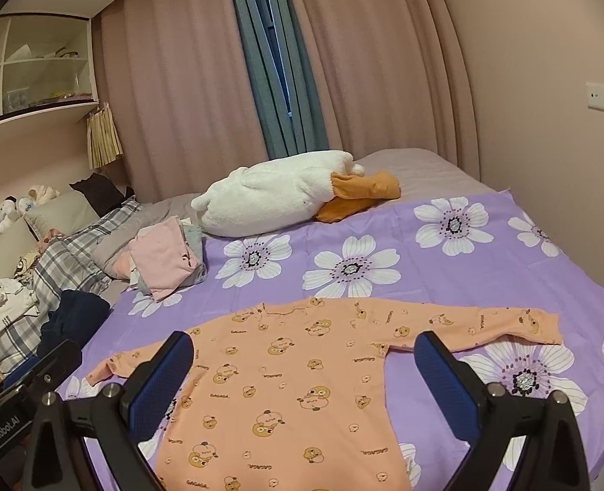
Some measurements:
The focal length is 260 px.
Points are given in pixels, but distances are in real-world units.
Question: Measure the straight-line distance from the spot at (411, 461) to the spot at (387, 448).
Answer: 3.7 cm

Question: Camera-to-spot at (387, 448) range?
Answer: 24.2 cm

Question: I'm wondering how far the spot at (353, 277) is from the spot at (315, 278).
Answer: 9.4 cm

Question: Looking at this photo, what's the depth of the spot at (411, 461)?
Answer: 21.8 cm

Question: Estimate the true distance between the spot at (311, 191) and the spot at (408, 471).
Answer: 66.5 cm

